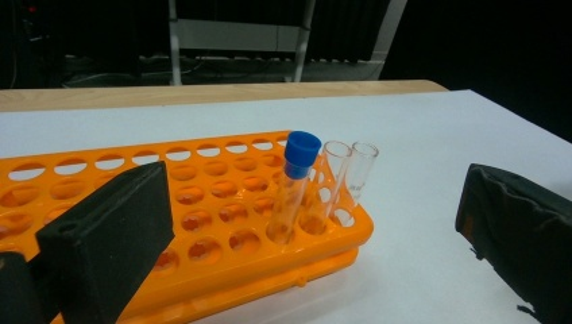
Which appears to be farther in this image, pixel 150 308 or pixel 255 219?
pixel 255 219

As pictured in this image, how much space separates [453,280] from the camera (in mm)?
228

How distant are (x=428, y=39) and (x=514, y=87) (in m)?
0.450

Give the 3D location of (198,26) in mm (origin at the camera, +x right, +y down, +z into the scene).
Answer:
(-456, -721, 1545)

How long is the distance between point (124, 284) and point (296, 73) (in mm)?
1896

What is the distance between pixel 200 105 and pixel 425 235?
29.4cm

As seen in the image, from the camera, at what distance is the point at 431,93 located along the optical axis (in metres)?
0.556

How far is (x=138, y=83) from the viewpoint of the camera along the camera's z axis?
1.725 m

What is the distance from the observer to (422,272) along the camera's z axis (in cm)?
22.9

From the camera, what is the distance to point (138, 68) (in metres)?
1.479

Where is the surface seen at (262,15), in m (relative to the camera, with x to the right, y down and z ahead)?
(-0.148, -0.964, 1.917)

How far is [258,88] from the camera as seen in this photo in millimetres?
492

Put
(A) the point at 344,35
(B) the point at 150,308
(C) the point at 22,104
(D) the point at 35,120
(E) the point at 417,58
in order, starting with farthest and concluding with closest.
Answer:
(A) the point at 344,35 > (E) the point at 417,58 > (C) the point at 22,104 > (D) the point at 35,120 > (B) the point at 150,308

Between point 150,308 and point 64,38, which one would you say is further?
point 64,38

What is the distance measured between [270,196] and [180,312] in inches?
3.38

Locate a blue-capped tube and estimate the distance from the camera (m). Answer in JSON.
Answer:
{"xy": [297, 182], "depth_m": 0.147}

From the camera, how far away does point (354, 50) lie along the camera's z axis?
2506mm

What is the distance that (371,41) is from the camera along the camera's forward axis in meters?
2.521
